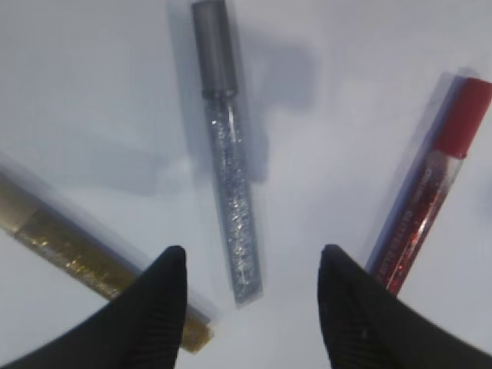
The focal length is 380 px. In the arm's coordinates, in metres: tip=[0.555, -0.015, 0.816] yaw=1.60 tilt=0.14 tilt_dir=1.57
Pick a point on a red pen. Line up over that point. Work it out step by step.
Red pen: pixel (430, 191)
Spot straight below the gripper: (238, 210)
Offset right in the picture ≈ 0.087 m
Offset up in the picture ≈ 0.003 m
Picture right, in the arm's axes = (cos(yaw), sin(yaw)) = (cos(1.60), sin(1.60)) = (-0.029, 1.000)
Picture up, in the arm's axes = (-sin(yaw), cos(yaw)) = (-1.000, -0.029)
Move = offset right · picture right + offset up · picture up = 0.087 · (-0.029, 1.000) + 0.003 · (-1.000, -0.029) = (-0.006, 0.087) m
Goal = tip + move = (0.555, -0.015) + (-0.006, 0.087) = (0.549, 0.072) m
Distance to move = √((-0.006)² + 0.087²) = 0.087 m
Lined up already (within 0.02 m)? 0.087 ≥ 0.02, so no
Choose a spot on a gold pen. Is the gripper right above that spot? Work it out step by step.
Gold pen: pixel (69, 245)
Spot straight below the gripper: (238, 210)
Offset right in the picture ≈ -0.067 m
Offset up in the picture ≈ -0.008 m
Picture right, in the arm's axes = (cos(yaw), sin(yaw)) = (cos(1.60), sin(1.60)) = (-0.029, 1.000)
Picture up, in the arm's axes = (-sin(yaw), cos(yaw)) = (-1.000, -0.029)
Move = offset right · picture right + offset up · picture up = -0.067 · (-0.029, 1.000) + (-0.008) · (-1.000, -0.029) = (0.010, -0.067) m
Goal = tip + move = (0.555, -0.015) + (0.010, -0.067) = (0.565, -0.082) m
Distance to move = √(0.010² + (-0.067)²) = 0.068 m
Lined up (within 0.02 m)? 0.068 ≥ 0.02, so no
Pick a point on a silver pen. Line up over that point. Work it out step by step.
Silver pen: pixel (231, 177)
Spot straight below the gripper: (238, 210)
Offset right in the picture ≈ -0.003 m
Offset up in the picture ≈ 0.015 m
Picture right, in the arm's axes = (cos(yaw), sin(yaw)) = (cos(1.60), sin(1.60)) = (-0.029, 1.000)
Picture up, in the arm's axes = (-sin(yaw), cos(yaw)) = (-1.000, -0.029)
Move = offset right · picture right + offset up · picture up = -0.003 · (-0.029, 1.000) + 0.015 · (-1.000, -0.029) = (-0.015, -0.003) m
Goal = tip + move = (0.555, -0.015) + (-0.015, -0.003) = (0.540, -0.018) m
Distance to move = √((-0.015)² + (-0.003)²) = 0.015 m
Lined up already (within 0.02 m)? 0.015 < 0.02, so yes
